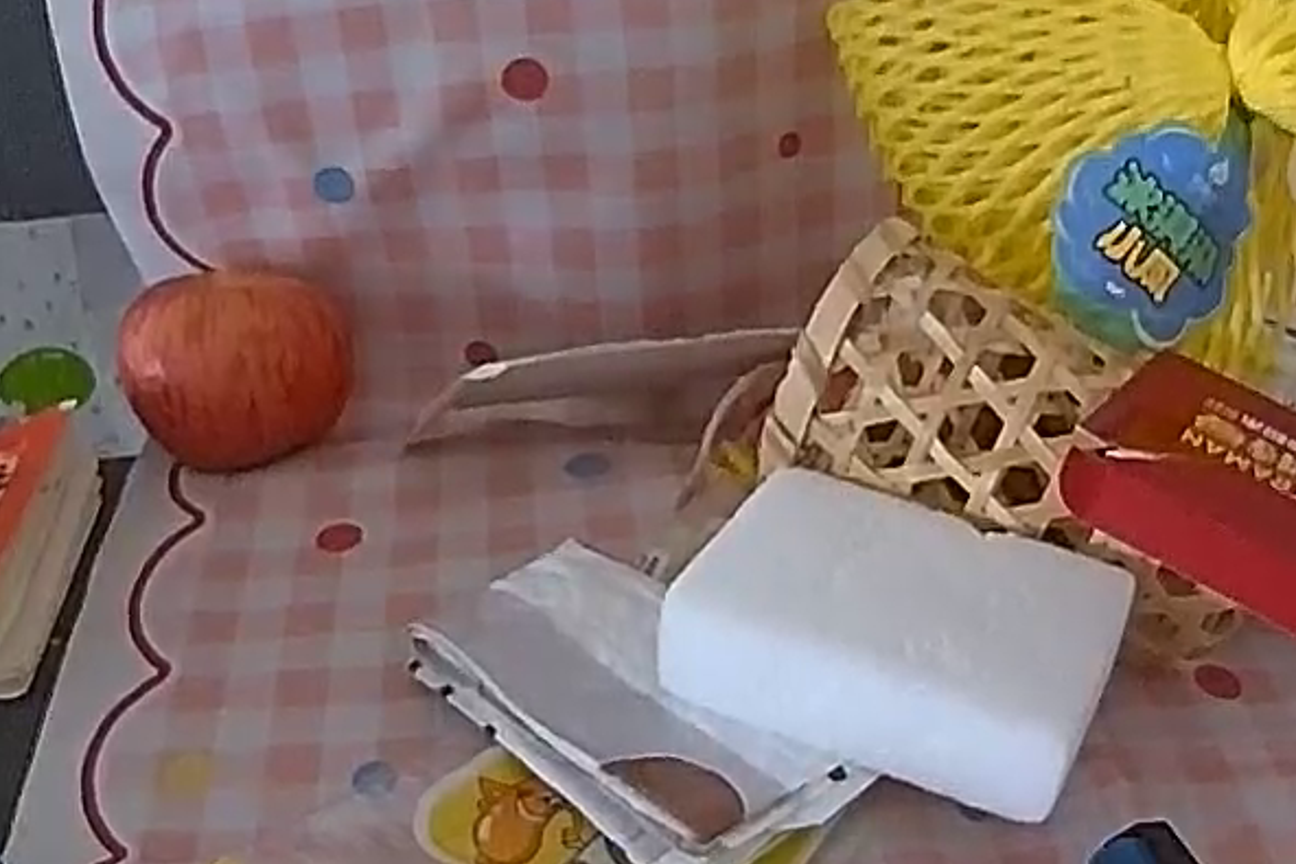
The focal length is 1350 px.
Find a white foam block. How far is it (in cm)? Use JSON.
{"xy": [887, 663], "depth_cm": 29.2}
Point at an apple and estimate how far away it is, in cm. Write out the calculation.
Location: (235, 362)
Endpoints: (117, 370), (353, 370)
Span in the image = 353 - 117 = 236 px
Physical span: about 8.2 cm
Distance = focal length * physical span / span in the image = 1350 * 8.2 / 236 = 46.9 cm
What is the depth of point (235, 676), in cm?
37.7
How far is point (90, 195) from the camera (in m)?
0.46
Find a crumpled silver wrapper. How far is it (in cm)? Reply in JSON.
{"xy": [614, 729], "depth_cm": 31.6}
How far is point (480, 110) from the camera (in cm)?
43.4
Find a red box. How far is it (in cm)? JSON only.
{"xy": [1259, 510], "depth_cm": 24.9}
